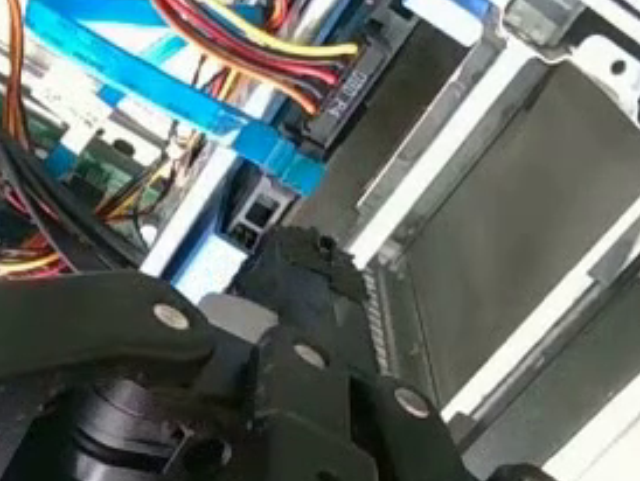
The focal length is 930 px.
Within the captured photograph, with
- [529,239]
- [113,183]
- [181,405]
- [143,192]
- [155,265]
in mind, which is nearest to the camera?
[181,405]

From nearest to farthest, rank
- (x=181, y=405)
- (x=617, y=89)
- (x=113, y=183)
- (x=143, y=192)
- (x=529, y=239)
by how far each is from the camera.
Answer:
(x=181, y=405), (x=617, y=89), (x=529, y=239), (x=143, y=192), (x=113, y=183)

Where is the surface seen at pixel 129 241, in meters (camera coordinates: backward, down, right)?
(-0.303, 0.000, -0.063)

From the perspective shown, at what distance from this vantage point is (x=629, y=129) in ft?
0.86

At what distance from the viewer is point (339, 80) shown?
0.19m

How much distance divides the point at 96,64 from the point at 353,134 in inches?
2.27

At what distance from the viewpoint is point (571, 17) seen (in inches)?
7.99

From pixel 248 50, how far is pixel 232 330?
90mm

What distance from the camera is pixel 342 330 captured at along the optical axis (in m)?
0.14

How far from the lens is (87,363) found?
95 millimetres

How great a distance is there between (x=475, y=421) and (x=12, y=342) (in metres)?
0.15

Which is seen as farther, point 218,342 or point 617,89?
point 617,89

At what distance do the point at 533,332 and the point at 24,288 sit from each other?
0.14 meters

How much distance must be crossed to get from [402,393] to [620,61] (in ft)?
0.33

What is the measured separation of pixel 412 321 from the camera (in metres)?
0.34

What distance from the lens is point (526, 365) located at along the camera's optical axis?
0.709 feet

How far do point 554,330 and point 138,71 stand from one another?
10.8 cm

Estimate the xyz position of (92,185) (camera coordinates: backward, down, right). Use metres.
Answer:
(-0.351, -0.021, -0.087)

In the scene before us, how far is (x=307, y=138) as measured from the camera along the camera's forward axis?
7.99 inches

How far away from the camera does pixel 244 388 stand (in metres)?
0.12

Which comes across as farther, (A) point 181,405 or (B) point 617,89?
(B) point 617,89

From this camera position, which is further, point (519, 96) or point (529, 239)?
point (519, 96)

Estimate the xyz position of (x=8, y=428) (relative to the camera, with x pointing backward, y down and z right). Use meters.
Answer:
(-0.092, 0.019, -0.032)
